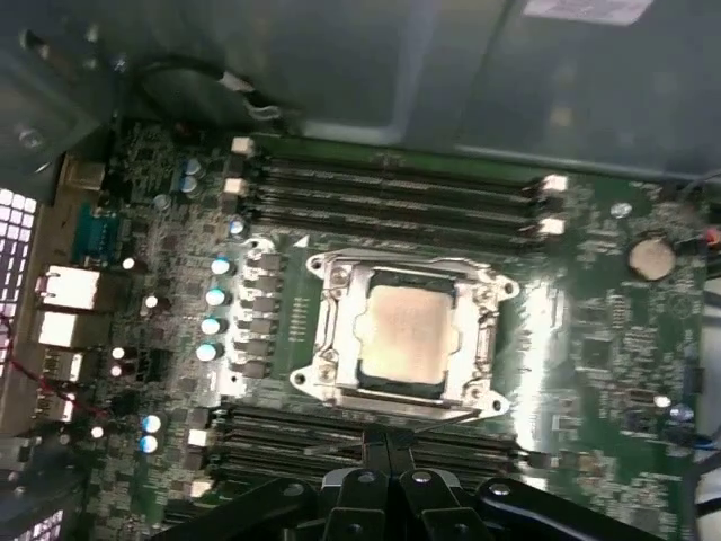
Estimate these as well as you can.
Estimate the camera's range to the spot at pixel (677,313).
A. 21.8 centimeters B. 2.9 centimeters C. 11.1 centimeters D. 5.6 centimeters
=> A.
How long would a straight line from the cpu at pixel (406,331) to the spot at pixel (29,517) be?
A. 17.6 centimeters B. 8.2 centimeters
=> A.
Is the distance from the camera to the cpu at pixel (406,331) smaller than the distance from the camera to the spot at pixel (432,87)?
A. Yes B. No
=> B.
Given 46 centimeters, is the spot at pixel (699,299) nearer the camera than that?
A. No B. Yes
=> B.
